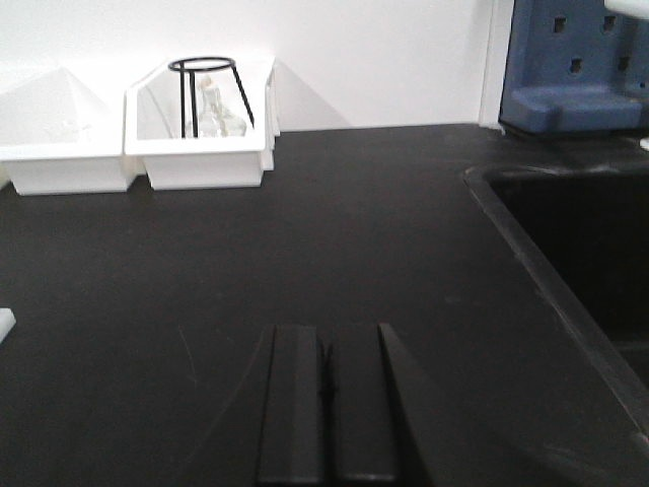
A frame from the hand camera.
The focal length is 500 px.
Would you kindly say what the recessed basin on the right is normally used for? Washing things and draining liquids
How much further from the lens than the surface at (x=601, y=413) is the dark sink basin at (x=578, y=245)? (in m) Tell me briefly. Roughly 0.359m.
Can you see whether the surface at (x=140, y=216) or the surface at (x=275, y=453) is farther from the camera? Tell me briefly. It would be the surface at (x=140, y=216).
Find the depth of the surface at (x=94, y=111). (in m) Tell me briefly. The surface at (x=94, y=111) sits about 0.766m away.
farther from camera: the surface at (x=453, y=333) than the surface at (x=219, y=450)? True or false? True.
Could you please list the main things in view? Black countertop, sink, white bins, black ring stand, clear glassware, blue panel, dark gripper
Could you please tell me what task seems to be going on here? Possibly handling lab equipment; it's unclear
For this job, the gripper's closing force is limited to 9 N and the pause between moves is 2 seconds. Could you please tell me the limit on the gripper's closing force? 9 N
